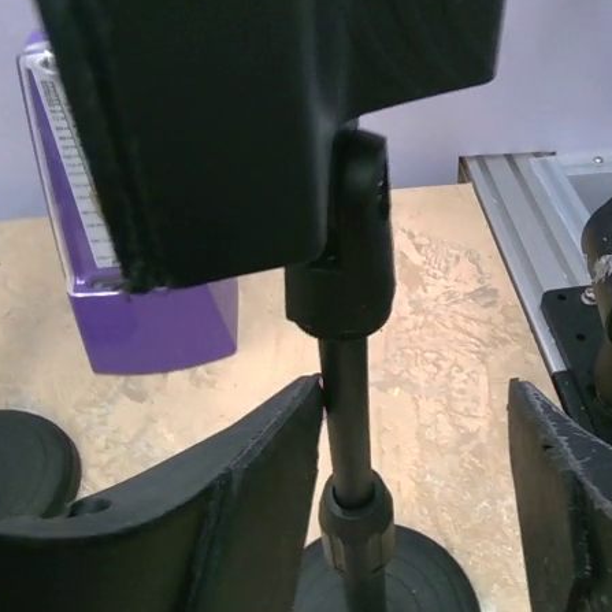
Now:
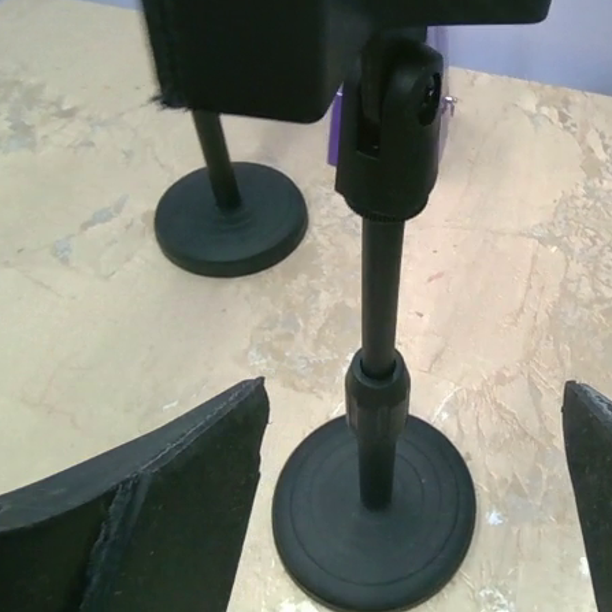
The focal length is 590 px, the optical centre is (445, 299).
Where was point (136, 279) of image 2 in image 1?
out of view
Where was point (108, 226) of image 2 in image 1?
out of view
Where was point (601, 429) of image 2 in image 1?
on the gripper
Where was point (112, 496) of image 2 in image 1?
on the gripper
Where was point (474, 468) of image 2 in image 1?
out of view
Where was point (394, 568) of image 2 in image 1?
out of view
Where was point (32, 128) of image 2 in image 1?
out of view
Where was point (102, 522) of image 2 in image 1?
on the gripper
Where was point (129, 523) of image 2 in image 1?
on the gripper
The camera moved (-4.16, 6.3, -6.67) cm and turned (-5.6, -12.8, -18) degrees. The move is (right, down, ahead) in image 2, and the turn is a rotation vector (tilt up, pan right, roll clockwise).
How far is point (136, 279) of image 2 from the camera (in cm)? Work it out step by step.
In image 1: out of view, so can't triangulate
Depth by eye: about 40.5 cm
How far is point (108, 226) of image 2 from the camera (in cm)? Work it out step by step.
In image 1: out of view, so can't triangulate
Depth by eye: about 43.2 cm
